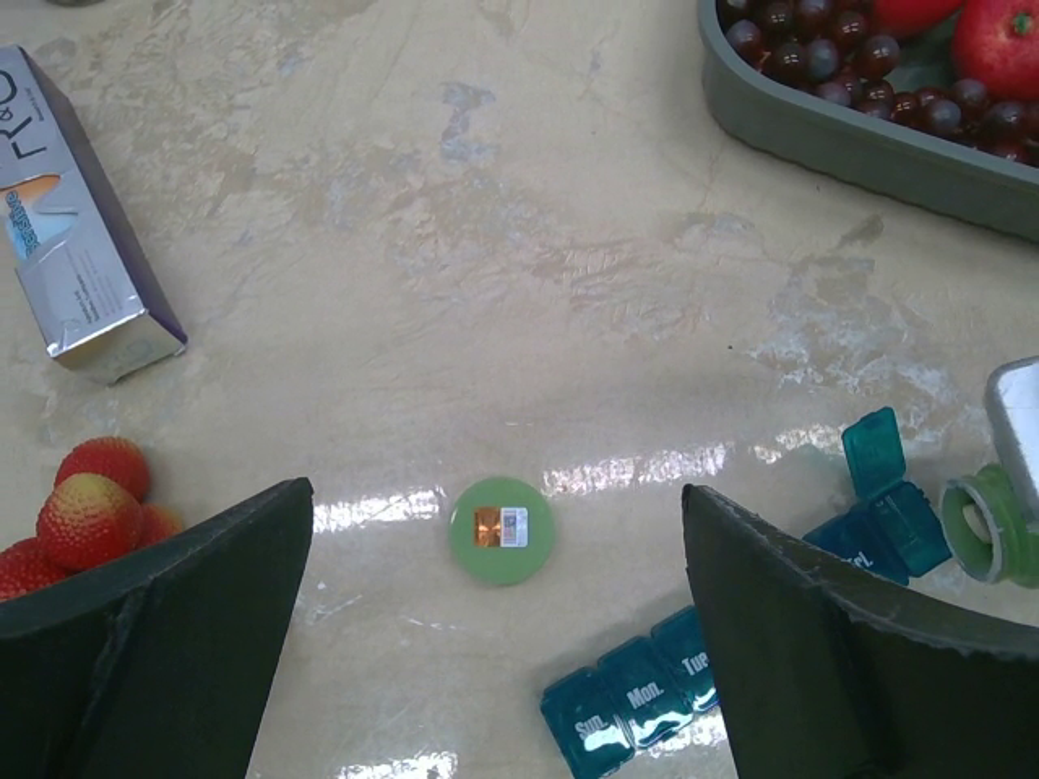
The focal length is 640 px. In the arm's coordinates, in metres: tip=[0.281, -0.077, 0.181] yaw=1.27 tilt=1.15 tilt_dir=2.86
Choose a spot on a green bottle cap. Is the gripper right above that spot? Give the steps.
Green bottle cap: at (504, 526)
Going straight down, the gripper lands at: (517, 547)
Gap right in the image ≈ -0.006 m
Gap up in the image ≈ 0.010 m
Image right, in the arm's axes = (cos(yaw), sin(yaw)) = (cos(1.27), sin(1.27)) = (0.296, 0.955)
Image up, in the arm's axes = (-sin(yaw), cos(yaw)) = (-0.955, 0.296)
Move = gap right × image right + gap up × image up = -0.006 × (0.296, 0.955) + 0.010 × (-0.955, 0.296) = (-0.011, -0.003) m
New position = tip + move = (0.281, -0.077) + (-0.011, -0.003) = (0.270, -0.080) m
Distance to move = √((-0.011)² + (-0.003)²) = 0.011 m
Lined up (within 0.02 m)? 0.011 < 0.02, so yes
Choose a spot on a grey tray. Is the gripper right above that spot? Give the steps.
Grey tray: at (961, 182)
Going straight down, the gripper lands at: (517, 547)
Gap right in the image ≈ 0.222 m
Gap up in the image ≈ 0.175 m
Image right, in the arm's axes = (cos(yaw), sin(yaw)) = (cos(1.27), sin(1.27)) = (0.296, 0.955)
Image up, in the arm's axes = (-sin(yaw), cos(yaw)) = (-0.955, 0.296)
Move = gap right × image right + gap up × image up = 0.222 × (0.296, 0.955) + 0.175 × (-0.955, 0.296) = (-0.101, 0.264) m
New position = tip + move = (0.281, -0.077) + (-0.101, 0.264) = (0.180, 0.187) m
Distance to move = √((-0.101)² + 0.264²) = 0.283 m
Lined up (within 0.02 m)? 0.283 ≥ 0.02, so no
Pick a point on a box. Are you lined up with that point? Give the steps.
Box: at (106, 320)
Going straight down, the gripper lands at: (517, 547)
Gap right in the image ≈ -0.193 m
Gap up in the image ≈ 0.101 m
Image right, in the arm's axes = (cos(yaw), sin(yaw)) = (cos(1.27), sin(1.27)) = (0.296, 0.955)
Image up, in the arm's axes = (-sin(yaw), cos(yaw)) = (-0.955, 0.296)
Move = gap right × image right + gap up × image up = -0.193 × (0.296, 0.955) + 0.101 × (-0.955, 0.296) = (-0.154, -0.154) m
New position = tip + move = (0.281, -0.077) + (-0.154, -0.154) = (0.127, -0.231) m
Distance to move = √((-0.154)² + (-0.154)²) = 0.218 m
Lined up (within 0.02 m)? 0.218 ≥ 0.02, so no
